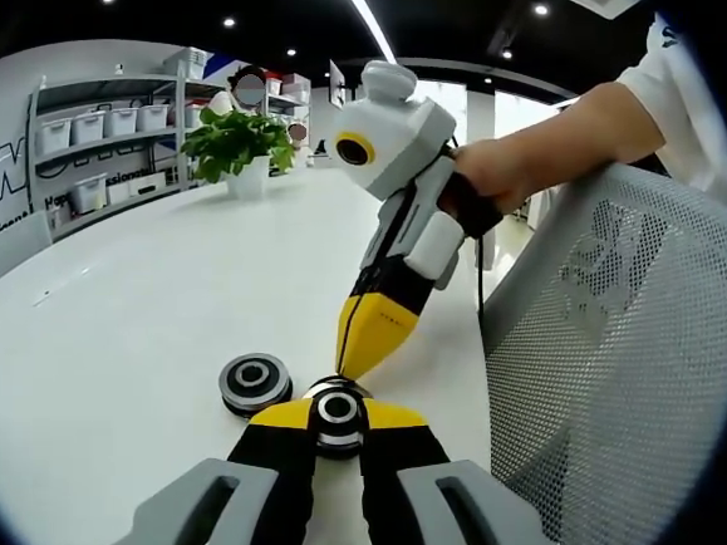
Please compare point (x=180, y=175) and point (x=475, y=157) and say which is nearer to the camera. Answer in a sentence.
For point (x=180, y=175) versus point (x=475, y=157), closer to the camera is point (x=475, y=157).
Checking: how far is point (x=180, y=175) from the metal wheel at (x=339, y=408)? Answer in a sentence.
A straight line from point (x=180, y=175) to the metal wheel at (x=339, y=408) would be 269.0 cm long.
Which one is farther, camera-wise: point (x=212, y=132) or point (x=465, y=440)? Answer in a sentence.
When point (x=212, y=132) and point (x=465, y=440) are compared by camera distance, the farther is point (x=212, y=132).
